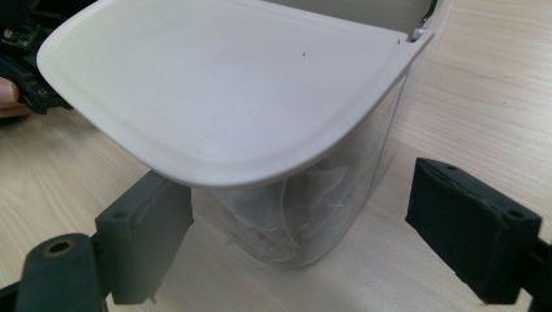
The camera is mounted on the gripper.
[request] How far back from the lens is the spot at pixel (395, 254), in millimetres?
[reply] Depth: 170 millimetres.
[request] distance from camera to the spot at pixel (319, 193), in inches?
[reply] It's roughly 4.4 inches from the lens.
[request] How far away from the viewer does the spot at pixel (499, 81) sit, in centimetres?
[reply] The camera is 25.1 centimetres from the spot at pixel (499, 81).
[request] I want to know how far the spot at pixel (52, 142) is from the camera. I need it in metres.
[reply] Roughly 0.273 metres.
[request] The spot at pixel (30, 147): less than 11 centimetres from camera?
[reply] no
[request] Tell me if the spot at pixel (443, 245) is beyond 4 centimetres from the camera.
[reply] yes
